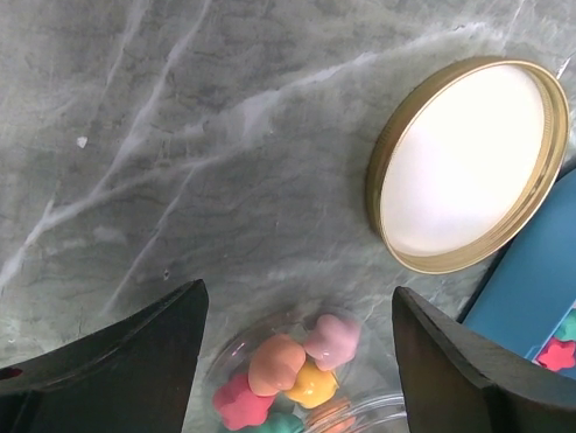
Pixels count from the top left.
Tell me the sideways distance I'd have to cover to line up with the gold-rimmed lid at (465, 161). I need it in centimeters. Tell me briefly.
6.3 cm right to line up with the gold-rimmed lid at (465, 161).
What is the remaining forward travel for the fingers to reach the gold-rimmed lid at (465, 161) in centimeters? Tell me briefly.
About 5.5 cm along the axis.
